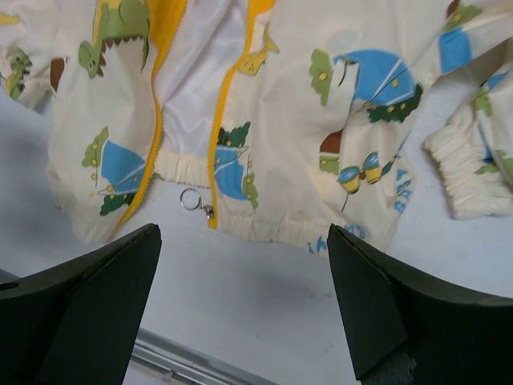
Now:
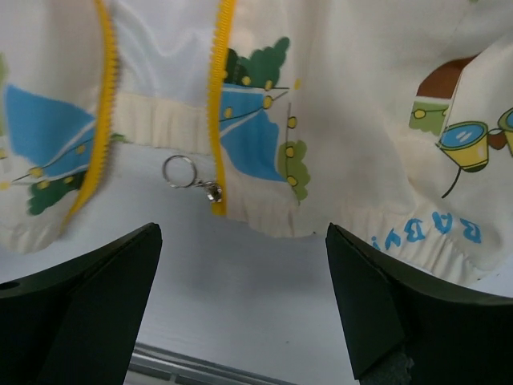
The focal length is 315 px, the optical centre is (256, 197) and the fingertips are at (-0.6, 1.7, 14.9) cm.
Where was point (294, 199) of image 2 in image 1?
[252, 209]
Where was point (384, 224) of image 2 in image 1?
[314, 232]
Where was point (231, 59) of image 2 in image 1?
[221, 132]
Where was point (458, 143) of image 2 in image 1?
[347, 178]
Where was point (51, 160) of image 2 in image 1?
[119, 182]
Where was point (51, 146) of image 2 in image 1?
[121, 174]
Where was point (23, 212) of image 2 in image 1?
[97, 212]
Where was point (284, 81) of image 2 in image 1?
[247, 143]
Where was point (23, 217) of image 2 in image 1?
[96, 216]
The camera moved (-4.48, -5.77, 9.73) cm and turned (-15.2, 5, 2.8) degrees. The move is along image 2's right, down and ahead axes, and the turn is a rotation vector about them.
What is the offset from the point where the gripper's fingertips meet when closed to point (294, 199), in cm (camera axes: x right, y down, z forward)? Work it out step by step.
In image 1: (252, 209)
Lens distortion: small
Without the rotation = (252, 209) rotated by (15.2, -5, -2.8) degrees = (222, 125)
Disparity in y = 125 − 199 = -74 px
Pixels from centre = 125 − 197 = -72 px
Depth = (focal length × move down − pixels from centre × move ahead) / disparity = (315 × (-5.77) − (-72) × 9.73) / (-74) = (-1817.55 − (-700.56)) / (-74) = -1116.99 / (-74) = 15.1 cm
Right of the camera = (x − centre x) × depth / focal length = (294 − 256) × 15.1 / 315 = 1.8 cm
Down from the camera = (y − centre y) × depth / focal length = (199 − 197) × 15.1 / 315 = 0.1 cm
Offset = (right, down, depth) − fingertips = (1.8, 0.1, 15.1) − (-0.6, 1.7, 14.9) = (2.4, -1.6, 0.2) cm
Between the fingers? maybe
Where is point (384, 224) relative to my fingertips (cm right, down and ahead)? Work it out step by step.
In image 1: (314, 232)
Lens distortion: small
Without the rotation = (314, 232) rotated by (15.2, -5, -2.8) degrees = (286, 146)
Disparity in x = 286 − 384 = -98 px
Pixels from centre = 286 − 256 = 30 px
Depth = (focal length × move right − pixels from centre × move ahead) / disparity = (315 × (-4.48) − 30 × 9.73) / (-98) = (-1411.2 − 291.9) / (-98) = -1703.1 / (-98) = 17.4 cm
Right of the camera = (x − centre x) × depth / focal length = (384 − 256) × 17.4 / 315 = 7.1 cm
Down from the camera = (y − centre y) × depth / focal length = (224 − 197) × 17.4 / 315 = 1.5 cm
Offset = (right, down, depth) − fingertips = (7.1, 1.5, 17.4) − (-0.6, 1.7, 14.9) = (7.7, -0.2, 2.5) cm
Between the fingers? no
